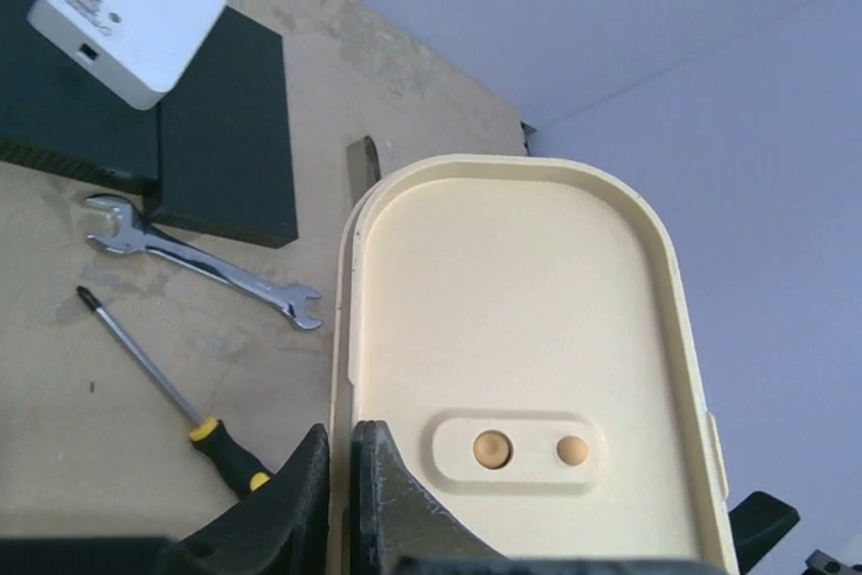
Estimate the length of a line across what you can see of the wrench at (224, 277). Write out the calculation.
Actual size ≈ 15.2 cm
Opposite edges: (117, 226), (320, 324)
Size in the image = √((320 − 117)² + (324 − 226)²) = 225 px
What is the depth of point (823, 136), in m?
0.610
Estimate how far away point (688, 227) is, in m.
0.691
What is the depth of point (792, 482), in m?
0.604
